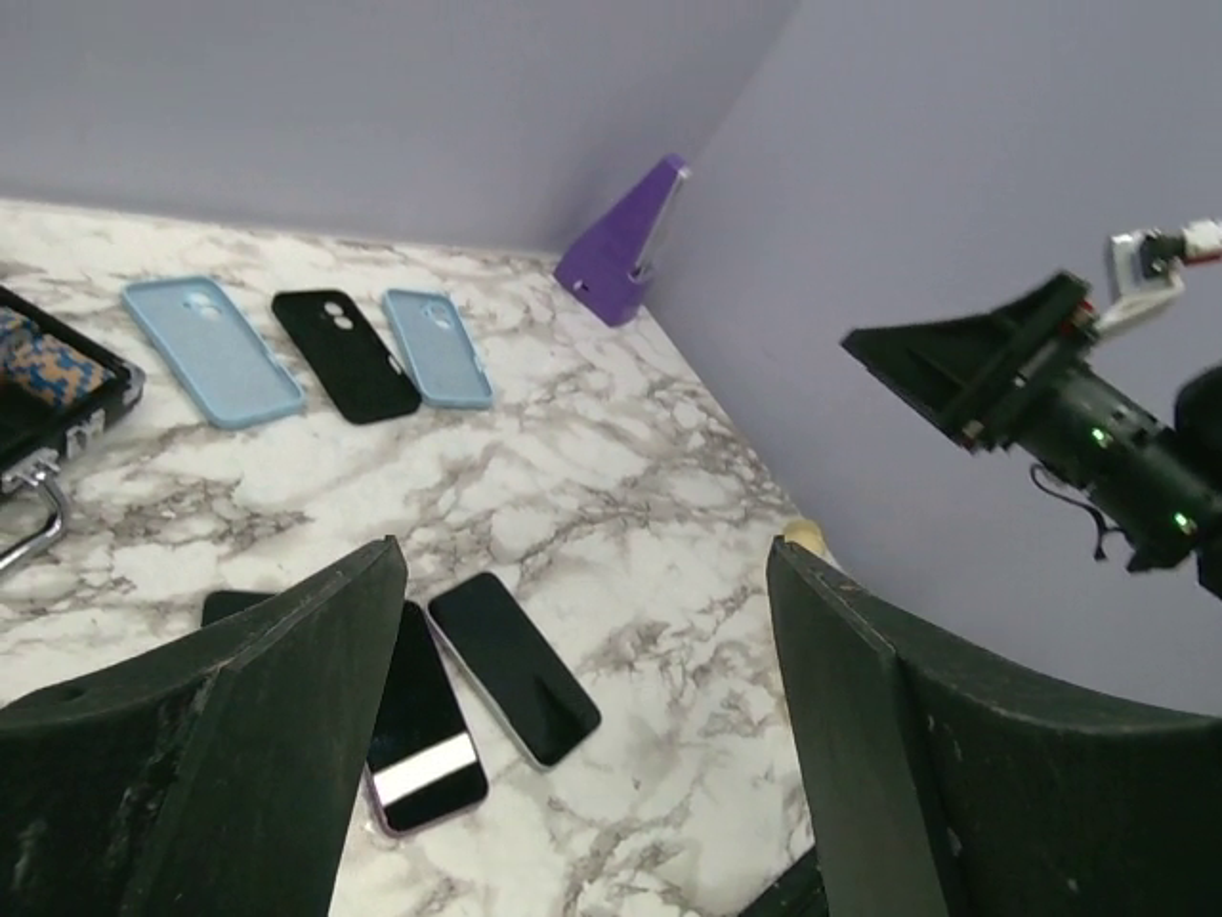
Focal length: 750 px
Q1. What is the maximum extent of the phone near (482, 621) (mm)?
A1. about 143 mm

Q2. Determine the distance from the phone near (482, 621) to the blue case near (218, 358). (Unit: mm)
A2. about 295 mm

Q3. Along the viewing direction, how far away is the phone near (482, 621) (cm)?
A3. about 54.8 cm

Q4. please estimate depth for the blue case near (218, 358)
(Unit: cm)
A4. about 58.5 cm

